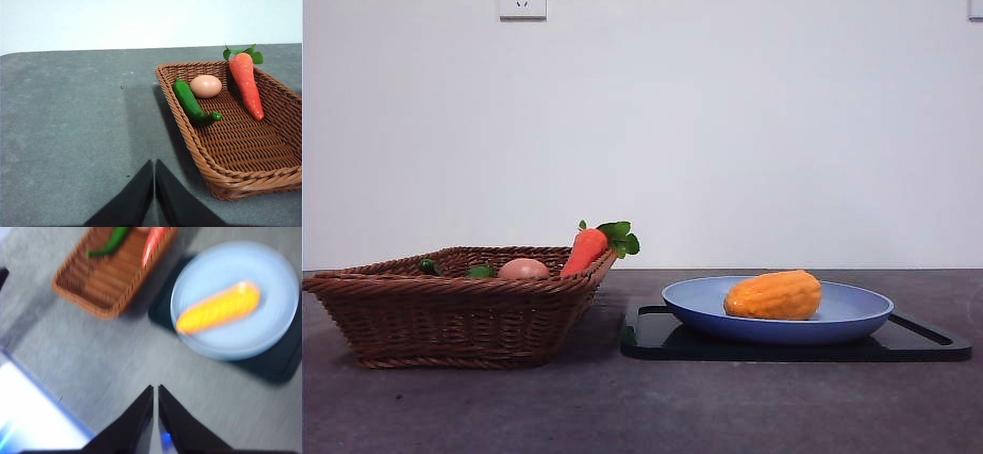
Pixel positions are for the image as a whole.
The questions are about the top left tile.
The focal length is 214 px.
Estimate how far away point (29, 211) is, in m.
0.23
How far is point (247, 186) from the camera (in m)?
0.18
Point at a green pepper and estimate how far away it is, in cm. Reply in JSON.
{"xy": [191, 102], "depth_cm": 34.5}
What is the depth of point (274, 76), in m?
0.54
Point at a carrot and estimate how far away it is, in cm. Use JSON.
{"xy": [246, 82], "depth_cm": 37.5}
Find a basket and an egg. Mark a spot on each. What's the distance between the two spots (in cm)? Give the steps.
Basket: at (245, 180), depth ≈ 18.6 cm
Egg: at (206, 86), depth ≈ 38.7 cm
Offset across the image ≈ 10.8 cm
Depth offset = 38.7 − 18.6 = 20.1 cm
Distance = √(offset across the image² + depth offset²) = √(10.8² + 20.1²) = 22.8 cm
